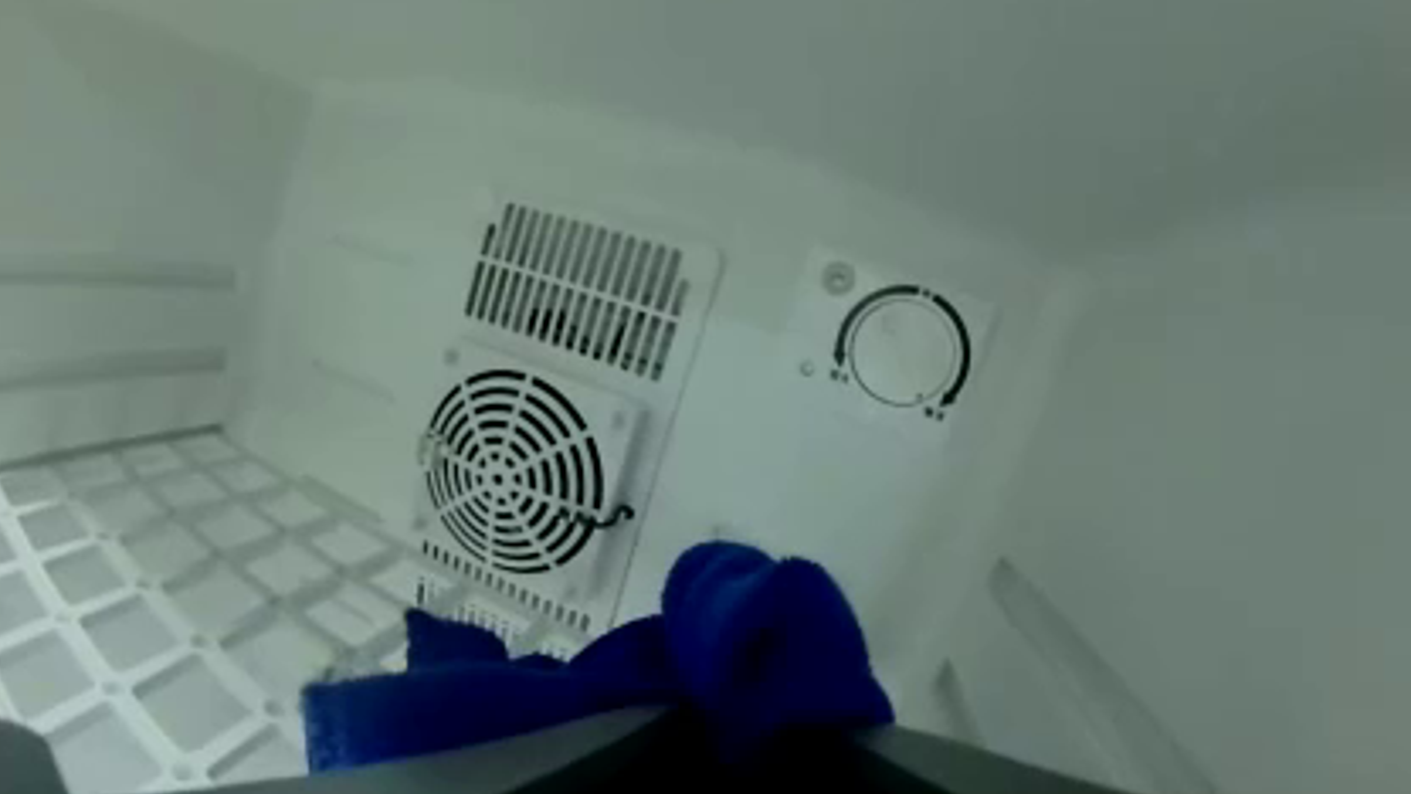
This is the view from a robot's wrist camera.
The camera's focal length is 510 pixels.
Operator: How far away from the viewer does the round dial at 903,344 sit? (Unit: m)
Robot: 0.17 meters
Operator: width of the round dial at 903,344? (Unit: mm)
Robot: 41 millimeters
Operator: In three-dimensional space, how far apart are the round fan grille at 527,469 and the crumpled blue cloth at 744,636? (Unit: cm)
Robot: 12 centimeters
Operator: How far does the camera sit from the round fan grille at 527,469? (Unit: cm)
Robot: 18 centimeters
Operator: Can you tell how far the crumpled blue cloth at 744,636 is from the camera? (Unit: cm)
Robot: 10 centimeters
